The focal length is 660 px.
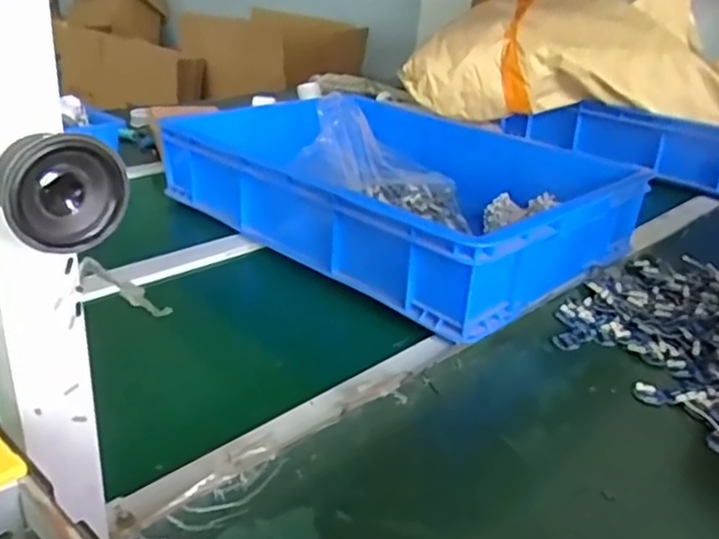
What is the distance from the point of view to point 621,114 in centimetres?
126.5

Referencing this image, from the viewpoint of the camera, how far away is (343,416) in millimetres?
561

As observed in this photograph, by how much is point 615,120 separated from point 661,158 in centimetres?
11.4

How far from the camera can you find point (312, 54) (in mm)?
2390

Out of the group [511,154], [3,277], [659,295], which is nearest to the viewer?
[3,277]

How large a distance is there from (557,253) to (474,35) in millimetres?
674

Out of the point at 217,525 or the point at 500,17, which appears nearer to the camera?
the point at 217,525

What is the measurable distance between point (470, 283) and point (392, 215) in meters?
0.113

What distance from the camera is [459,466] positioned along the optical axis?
1.759 feet

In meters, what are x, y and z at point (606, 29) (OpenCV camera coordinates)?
(0.491, -0.476, 1.302)

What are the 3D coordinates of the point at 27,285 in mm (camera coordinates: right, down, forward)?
(-164, 8, 325)

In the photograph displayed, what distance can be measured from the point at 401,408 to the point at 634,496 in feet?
0.650

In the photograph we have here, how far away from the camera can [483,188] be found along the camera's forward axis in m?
1.082

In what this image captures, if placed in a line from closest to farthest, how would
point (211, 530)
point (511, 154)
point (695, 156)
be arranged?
point (211, 530)
point (511, 154)
point (695, 156)

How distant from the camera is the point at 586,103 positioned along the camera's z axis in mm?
1297

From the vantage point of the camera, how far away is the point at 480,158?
3.562ft

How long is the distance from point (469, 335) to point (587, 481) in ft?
0.621

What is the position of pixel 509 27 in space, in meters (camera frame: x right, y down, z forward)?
(0.288, -0.466, 1.261)

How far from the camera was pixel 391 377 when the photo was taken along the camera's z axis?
599mm

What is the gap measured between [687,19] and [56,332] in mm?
1346

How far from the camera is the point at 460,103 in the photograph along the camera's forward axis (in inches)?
51.62

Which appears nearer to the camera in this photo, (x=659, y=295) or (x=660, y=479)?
(x=660, y=479)

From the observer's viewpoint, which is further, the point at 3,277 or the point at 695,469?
the point at 695,469
